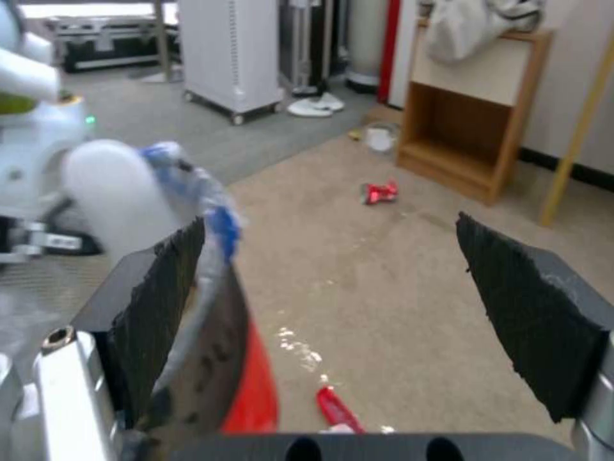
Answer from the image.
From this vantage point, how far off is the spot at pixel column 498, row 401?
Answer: About 24.0 in.
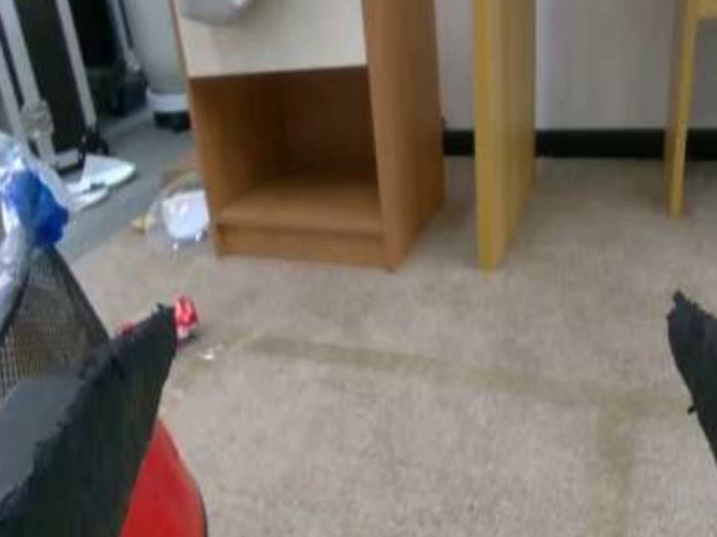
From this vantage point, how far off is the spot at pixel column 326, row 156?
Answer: About 56.2 in.
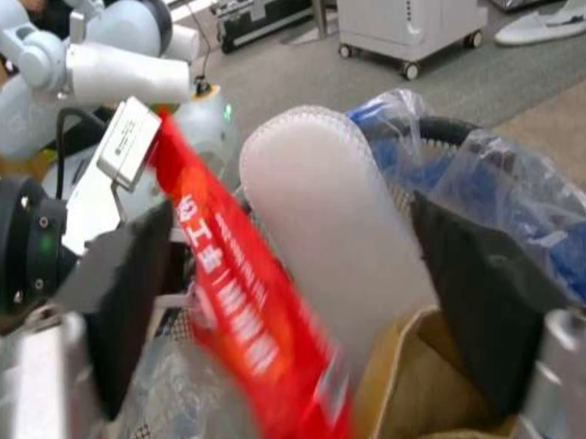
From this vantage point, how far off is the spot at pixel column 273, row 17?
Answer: About 104.1 in.
